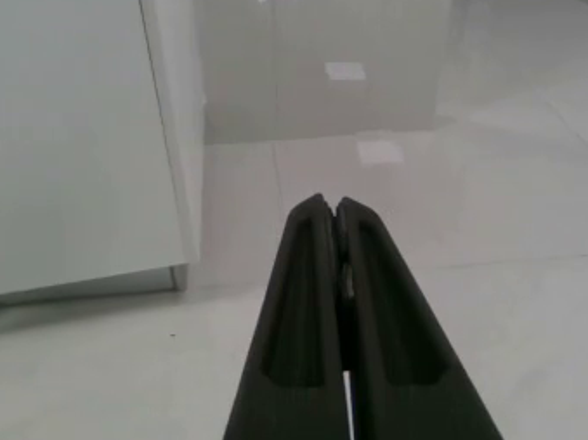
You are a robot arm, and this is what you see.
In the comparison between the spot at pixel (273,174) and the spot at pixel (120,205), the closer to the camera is the spot at pixel (120,205).
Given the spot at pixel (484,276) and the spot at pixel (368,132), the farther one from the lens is the spot at pixel (368,132).
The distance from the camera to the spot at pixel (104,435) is 31.4 inches.
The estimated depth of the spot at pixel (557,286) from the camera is 39.1 inches.
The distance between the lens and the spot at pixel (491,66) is 64.8 inches.
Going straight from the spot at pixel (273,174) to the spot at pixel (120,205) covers 20.2 inches.
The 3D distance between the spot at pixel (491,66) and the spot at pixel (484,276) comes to 34.2 inches.
